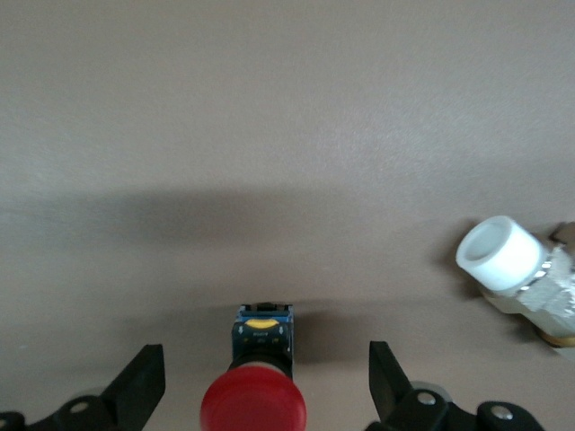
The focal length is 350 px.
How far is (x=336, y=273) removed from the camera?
0.681 ft

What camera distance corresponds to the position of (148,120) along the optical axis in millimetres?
196

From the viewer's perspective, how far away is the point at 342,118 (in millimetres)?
197

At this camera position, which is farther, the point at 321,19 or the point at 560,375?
the point at 560,375

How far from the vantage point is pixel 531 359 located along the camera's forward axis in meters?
0.215

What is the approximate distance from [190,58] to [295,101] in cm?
6.2

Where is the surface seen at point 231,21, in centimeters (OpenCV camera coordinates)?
(-3.3, -11.0, 19.1)

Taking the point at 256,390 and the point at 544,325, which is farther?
the point at 544,325

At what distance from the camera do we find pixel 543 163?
0.662 feet

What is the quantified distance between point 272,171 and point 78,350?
0.161m

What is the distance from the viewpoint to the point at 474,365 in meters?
0.215

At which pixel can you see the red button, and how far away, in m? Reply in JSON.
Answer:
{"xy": [254, 409], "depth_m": 0.125}

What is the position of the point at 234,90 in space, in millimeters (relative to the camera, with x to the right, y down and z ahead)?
(-32, -73, 195)

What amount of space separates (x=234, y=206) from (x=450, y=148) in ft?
0.424

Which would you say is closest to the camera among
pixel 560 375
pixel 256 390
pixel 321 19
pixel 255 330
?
pixel 256 390

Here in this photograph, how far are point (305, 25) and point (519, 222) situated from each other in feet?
0.554

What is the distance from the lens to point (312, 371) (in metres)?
0.215

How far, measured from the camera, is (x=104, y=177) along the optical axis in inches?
7.85
